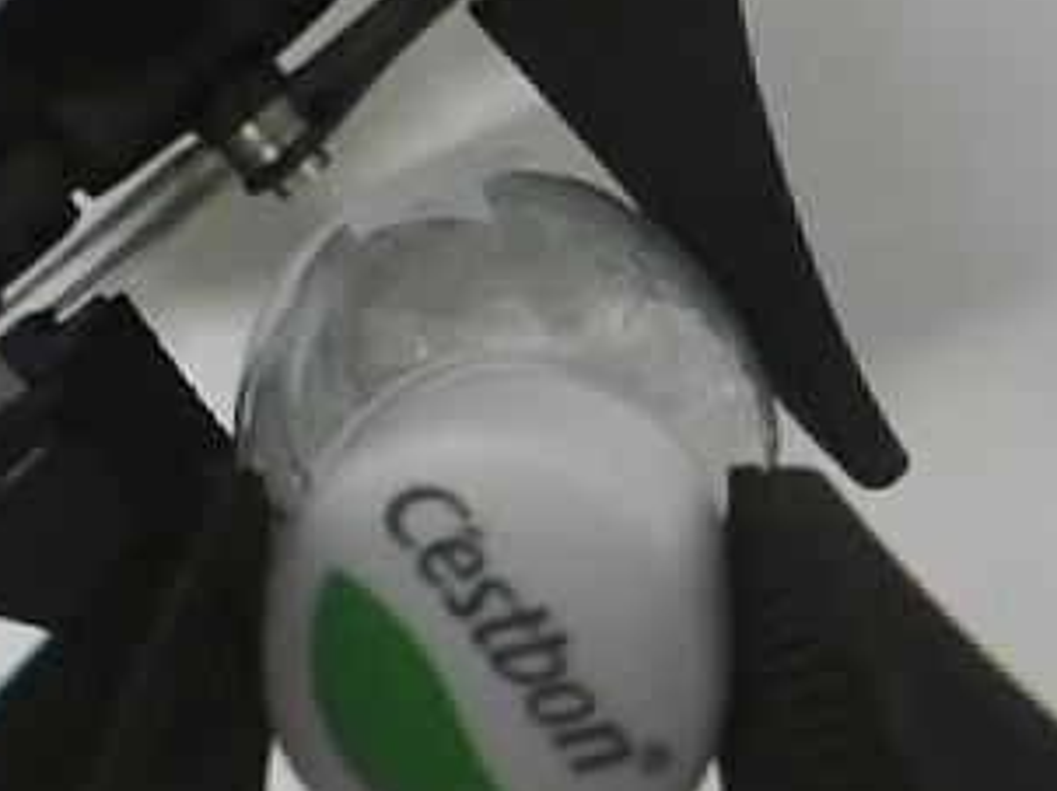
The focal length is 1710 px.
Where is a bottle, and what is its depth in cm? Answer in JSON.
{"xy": [498, 397], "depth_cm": 10.9}
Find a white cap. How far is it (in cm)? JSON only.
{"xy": [498, 596], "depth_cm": 10.5}
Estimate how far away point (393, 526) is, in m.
0.105
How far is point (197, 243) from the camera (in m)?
0.279
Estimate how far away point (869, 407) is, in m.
0.186
